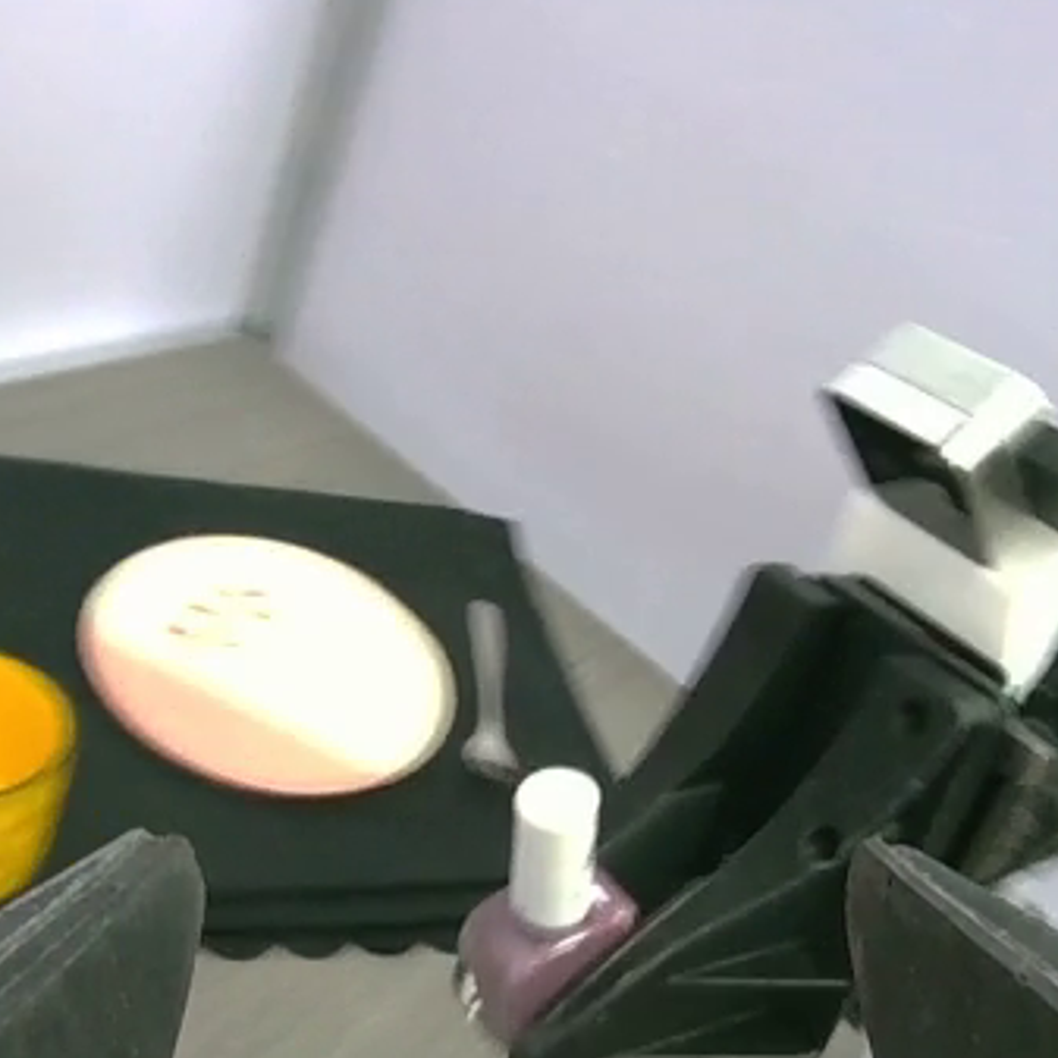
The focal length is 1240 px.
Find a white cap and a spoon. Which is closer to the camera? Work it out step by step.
White cap: at (557, 805), depth: about 23.0 cm
Spoon: at (488, 755), depth: about 73.4 cm
Depths: 23.0 < 73.4
Closer: white cap
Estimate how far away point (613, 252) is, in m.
0.836
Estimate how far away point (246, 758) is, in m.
0.654
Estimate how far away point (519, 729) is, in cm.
76.7
